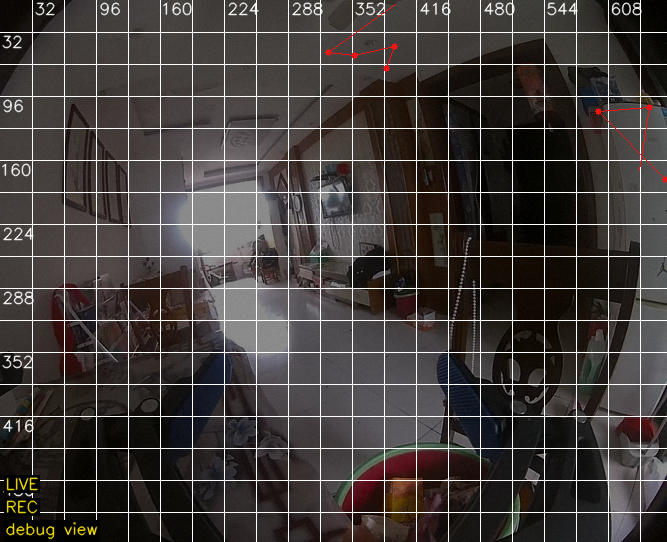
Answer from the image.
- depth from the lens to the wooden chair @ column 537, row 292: 1.2 feet.
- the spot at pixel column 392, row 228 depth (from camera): 8.5 feet.
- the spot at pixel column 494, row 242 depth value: 1.5 feet.
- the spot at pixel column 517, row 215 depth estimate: 9.2 feet.
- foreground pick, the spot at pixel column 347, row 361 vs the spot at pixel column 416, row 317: The spot at pixel column 347, row 361.
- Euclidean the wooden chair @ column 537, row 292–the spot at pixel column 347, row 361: 5.4 feet.
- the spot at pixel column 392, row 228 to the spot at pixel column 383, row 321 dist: 3.1 feet.
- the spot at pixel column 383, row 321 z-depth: 8.1 feet.
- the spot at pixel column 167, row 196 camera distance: 9.7 feet.
